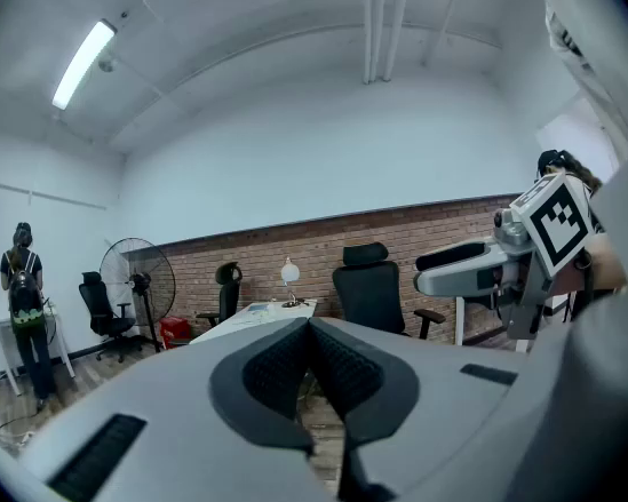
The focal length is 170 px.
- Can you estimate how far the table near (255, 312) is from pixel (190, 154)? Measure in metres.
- 1.85 metres
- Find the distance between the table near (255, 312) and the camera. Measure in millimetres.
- 1261 millimetres
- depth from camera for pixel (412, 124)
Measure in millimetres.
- 1212 millimetres
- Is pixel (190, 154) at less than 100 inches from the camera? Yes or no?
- yes
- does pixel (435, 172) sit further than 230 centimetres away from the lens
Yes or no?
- no
